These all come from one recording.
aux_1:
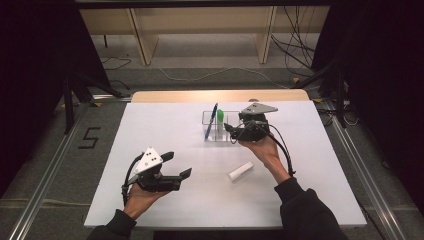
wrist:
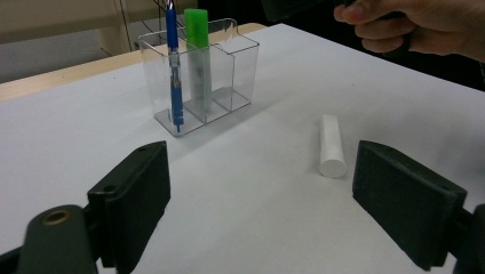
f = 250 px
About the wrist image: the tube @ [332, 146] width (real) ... 2.2 cm
